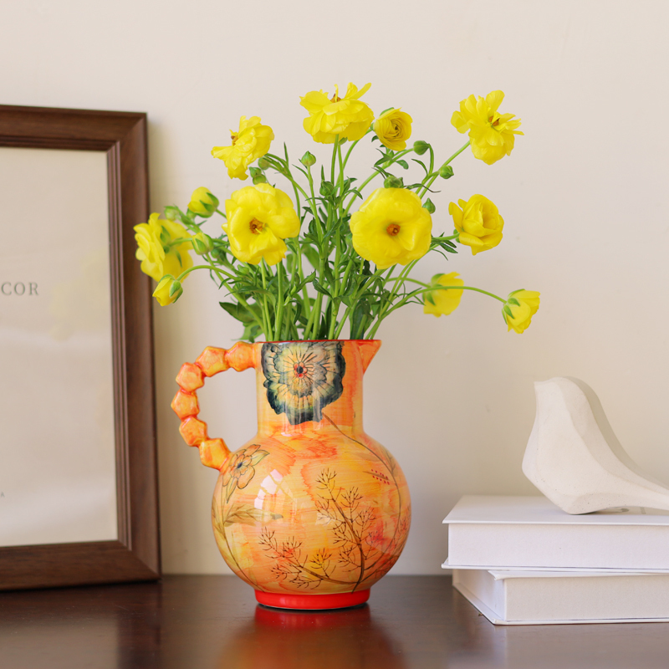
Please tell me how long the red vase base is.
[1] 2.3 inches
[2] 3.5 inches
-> 2
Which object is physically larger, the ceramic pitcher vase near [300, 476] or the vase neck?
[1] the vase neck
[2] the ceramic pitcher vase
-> 2
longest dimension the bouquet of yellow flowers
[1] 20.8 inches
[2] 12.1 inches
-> 2
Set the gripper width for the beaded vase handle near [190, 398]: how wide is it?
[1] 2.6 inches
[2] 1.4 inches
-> 1
